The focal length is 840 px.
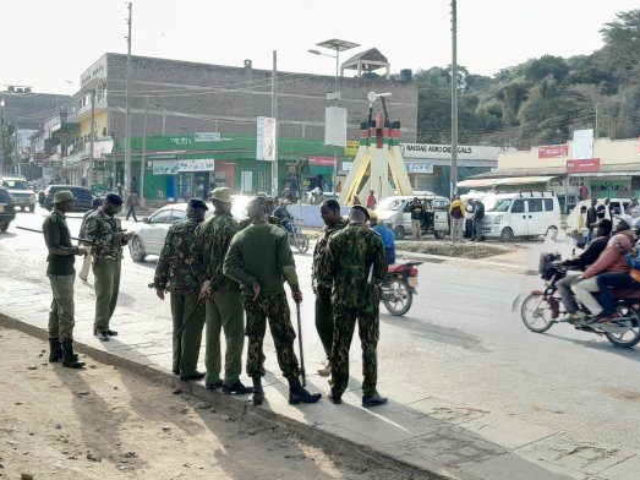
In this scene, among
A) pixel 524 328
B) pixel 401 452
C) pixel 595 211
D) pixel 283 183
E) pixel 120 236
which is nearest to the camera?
pixel 401 452

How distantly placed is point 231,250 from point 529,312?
17.8 ft

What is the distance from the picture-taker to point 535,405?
698 cm

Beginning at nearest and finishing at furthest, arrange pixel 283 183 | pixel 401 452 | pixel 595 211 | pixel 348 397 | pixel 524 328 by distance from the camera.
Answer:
pixel 401 452, pixel 348 397, pixel 524 328, pixel 595 211, pixel 283 183

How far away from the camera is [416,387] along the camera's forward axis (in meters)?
7.51

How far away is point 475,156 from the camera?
6108 centimetres

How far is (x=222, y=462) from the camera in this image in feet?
18.7

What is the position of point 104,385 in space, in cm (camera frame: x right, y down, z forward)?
(-198, 133, 772)

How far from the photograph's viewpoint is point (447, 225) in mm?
30323

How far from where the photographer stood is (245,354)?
28.7 ft

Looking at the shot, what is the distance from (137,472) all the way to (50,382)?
262 centimetres

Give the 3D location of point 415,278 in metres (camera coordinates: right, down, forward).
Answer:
(1.34, 0.54, 11.86)

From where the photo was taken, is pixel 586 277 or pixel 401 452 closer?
pixel 401 452

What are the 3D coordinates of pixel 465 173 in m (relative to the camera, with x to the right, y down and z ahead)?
(10.65, -4.88, 61.95)

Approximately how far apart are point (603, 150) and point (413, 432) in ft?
137

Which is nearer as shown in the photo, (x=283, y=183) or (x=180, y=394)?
(x=180, y=394)

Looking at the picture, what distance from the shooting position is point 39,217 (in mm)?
37376

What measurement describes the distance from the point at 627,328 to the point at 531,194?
20.5 metres

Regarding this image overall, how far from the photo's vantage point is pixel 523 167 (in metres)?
50.2

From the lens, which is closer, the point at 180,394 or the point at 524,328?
the point at 180,394

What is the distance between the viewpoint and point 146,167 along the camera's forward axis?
5720 cm

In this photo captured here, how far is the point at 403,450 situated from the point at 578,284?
4.91m

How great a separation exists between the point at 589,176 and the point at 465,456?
4183 centimetres
